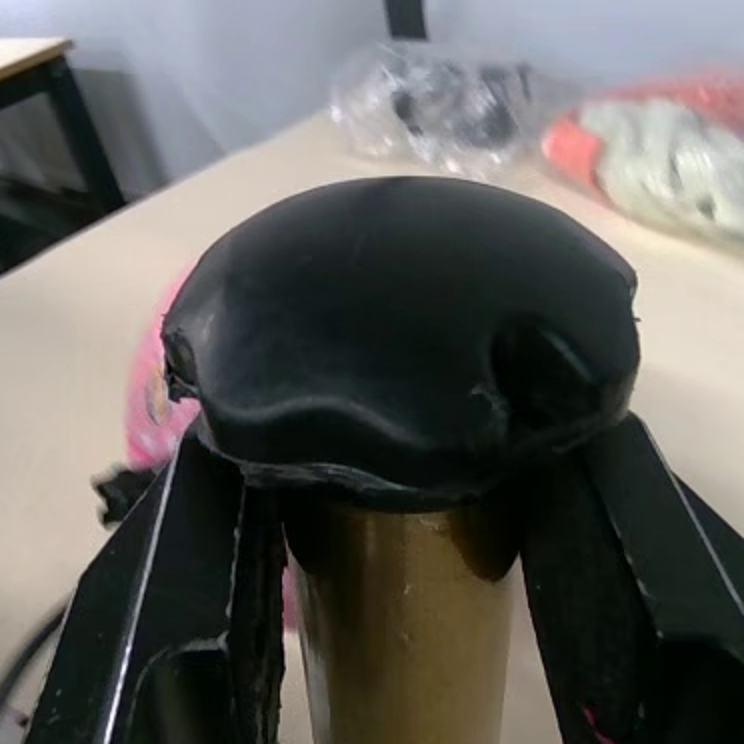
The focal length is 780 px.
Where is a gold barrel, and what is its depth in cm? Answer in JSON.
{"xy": [403, 591], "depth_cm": 8.1}
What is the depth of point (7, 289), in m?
0.74
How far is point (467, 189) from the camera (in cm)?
7.5
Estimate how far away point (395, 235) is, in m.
0.07
